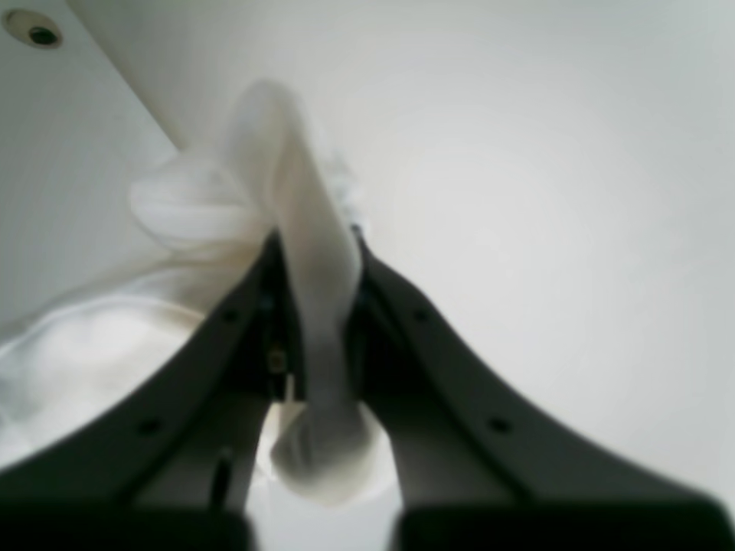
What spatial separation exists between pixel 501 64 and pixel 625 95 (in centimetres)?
11.5

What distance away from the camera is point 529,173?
45.6cm

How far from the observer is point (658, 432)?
49.7 cm

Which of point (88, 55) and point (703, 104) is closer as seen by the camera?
point (703, 104)

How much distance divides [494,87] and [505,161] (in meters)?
0.075

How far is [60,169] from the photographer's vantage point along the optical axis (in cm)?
46.8

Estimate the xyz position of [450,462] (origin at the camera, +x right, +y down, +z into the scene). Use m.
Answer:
(0.012, 0.028, 0.064)

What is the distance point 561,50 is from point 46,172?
565 mm

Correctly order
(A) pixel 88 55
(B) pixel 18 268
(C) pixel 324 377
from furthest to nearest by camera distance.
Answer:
(A) pixel 88 55
(B) pixel 18 268
(C) pixel 324 377

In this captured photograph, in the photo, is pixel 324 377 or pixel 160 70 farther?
pixel 160 70

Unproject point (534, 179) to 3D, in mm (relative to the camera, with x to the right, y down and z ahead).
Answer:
(172, -100, 456)

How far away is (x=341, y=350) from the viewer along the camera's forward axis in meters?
0.098

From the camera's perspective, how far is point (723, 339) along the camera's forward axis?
45.9cm

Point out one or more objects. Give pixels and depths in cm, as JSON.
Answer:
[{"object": "T-shirt", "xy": [315, 308], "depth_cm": 9.8}]

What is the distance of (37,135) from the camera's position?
0.468 meters

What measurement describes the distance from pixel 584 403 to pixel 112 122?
70.1 centimetres

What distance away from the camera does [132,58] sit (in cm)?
61.7

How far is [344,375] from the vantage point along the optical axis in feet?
0.323
